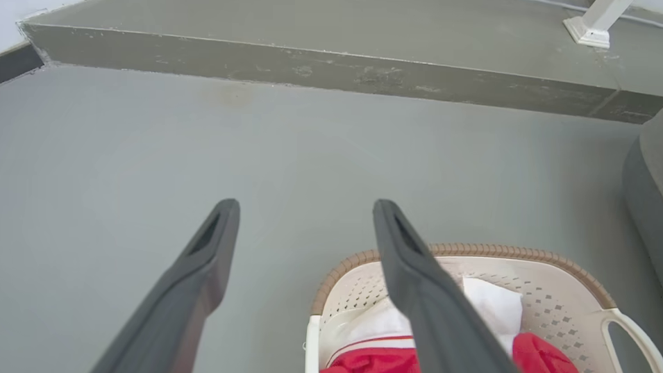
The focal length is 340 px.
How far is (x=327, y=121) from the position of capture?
56.8 cm

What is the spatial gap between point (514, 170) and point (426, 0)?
14.63 inches

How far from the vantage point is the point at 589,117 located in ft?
2.247

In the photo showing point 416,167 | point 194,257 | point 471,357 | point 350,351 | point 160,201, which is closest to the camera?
point 471,357

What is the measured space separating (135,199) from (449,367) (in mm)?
473

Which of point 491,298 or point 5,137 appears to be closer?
point 491,298

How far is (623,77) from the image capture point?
0.653m

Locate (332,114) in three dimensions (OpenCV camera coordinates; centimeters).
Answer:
(0.2, -12.3, 57.8)

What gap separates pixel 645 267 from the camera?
518mm

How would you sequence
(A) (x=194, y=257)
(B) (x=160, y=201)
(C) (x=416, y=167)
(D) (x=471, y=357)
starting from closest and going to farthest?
(D) (x=471, y=357), (A) (x=194, y=257), (B) (x=160, y=201), (C) (x=416, y=167)

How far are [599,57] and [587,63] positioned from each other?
4.6cm

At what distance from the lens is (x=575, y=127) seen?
66.5 centimetres

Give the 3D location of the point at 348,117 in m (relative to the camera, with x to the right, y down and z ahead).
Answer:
(0.027, -0.118, 0.581)

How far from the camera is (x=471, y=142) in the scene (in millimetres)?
599

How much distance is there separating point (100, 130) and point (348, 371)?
481 mm

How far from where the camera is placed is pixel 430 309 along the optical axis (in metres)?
0.073

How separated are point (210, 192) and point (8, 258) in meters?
0.260

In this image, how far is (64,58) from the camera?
52.4 centimetres

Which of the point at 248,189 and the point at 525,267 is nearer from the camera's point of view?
the point at 525,267

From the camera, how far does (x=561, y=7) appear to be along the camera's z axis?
2.483 feet

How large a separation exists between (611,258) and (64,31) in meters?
0.898

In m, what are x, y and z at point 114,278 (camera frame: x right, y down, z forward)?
(-0.263, 0.111, 0.381)
